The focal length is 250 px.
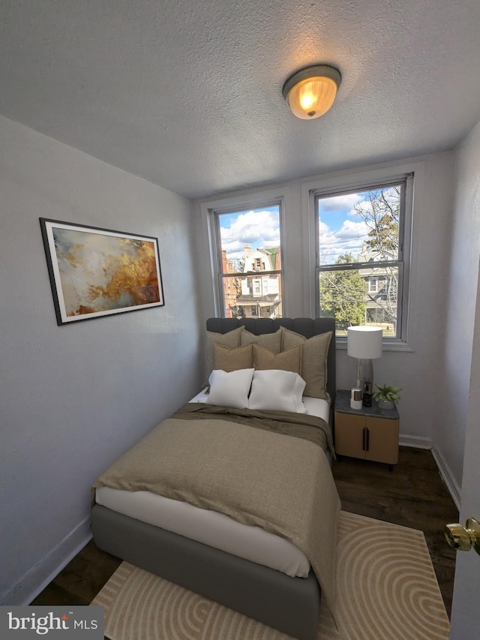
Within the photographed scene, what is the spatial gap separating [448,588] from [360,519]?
50cm

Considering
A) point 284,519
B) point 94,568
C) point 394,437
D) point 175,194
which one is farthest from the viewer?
point 175,194

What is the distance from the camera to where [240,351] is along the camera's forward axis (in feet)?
8.04

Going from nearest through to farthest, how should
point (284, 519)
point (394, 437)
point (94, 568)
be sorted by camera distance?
point (284, 519), point (94, 568), point (394, 437)

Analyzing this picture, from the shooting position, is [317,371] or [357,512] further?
[317,371]

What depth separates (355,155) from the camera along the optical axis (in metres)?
2.07

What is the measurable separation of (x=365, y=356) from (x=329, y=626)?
1.62 metres

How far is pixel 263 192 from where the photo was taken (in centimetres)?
265

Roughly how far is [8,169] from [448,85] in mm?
2355

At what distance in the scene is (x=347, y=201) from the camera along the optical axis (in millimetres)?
2480

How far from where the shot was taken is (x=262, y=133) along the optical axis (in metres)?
1.68

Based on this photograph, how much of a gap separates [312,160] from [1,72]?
195 centimetres

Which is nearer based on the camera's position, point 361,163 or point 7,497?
point 7,497

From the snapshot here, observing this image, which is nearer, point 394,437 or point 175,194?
point 394,437

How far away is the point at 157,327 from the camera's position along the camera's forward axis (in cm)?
245

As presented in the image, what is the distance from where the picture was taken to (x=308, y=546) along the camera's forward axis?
1118 mm

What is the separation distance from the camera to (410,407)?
2.43m

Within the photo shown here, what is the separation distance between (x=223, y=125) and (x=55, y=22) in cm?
87

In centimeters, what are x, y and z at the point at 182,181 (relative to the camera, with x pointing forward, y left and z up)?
(240, 54, 131)

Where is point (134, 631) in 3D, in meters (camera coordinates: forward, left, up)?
(1.25, 0.52, -1.54)

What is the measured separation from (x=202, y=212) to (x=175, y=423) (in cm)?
228

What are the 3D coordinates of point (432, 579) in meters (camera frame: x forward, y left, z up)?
(1.37, -1.04, -1.41)

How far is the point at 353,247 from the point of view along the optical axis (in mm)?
2508
